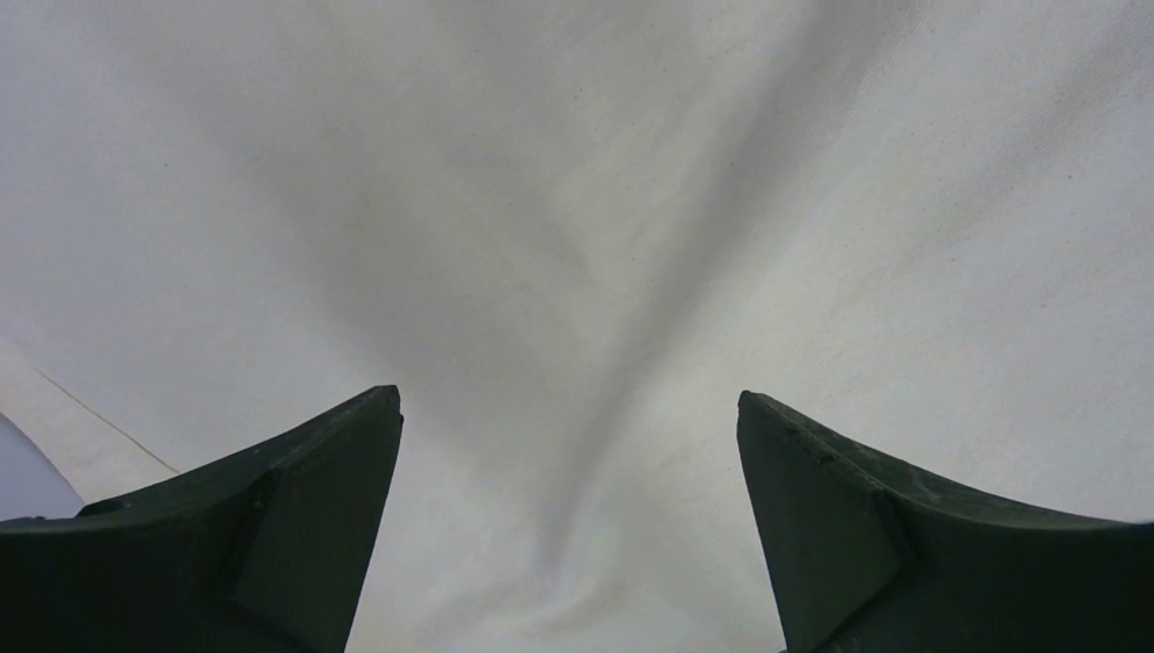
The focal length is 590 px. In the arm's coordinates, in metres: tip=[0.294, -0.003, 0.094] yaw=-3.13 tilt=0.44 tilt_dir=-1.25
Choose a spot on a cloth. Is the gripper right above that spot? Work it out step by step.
Cloth: at (599, 211)
Going straight down, the gripper lands at: (600, 286)
Gap right in the image ~ -0.001 m
Gap up in the image ~ 0.028 m
Image right, in the arm's axes = (cos(yaw), sin(yaw)) = (cos(-3.13), sin(-3.13)) = (-1.000, -0.012)
Image up, in the arm's axes = (-sin(yaw), cos(yaw)) = (0.012, -1.000)
Move = gap right * image right + gap up * image up = -0.001 * (-1.000, -0.012) + 0.028 * (0.012, -1.000) = (0.001, -0.028) m
Target = tip + move = (0.294, -0.003) + (0.001, -0.028) = (0.295, -0.031) m
Distance to move = sqrt(0.001**2 + (-0.028)**2) = 0.028 m
Lined up (within 0.02 m)? 0.028 >= 0.02, so no
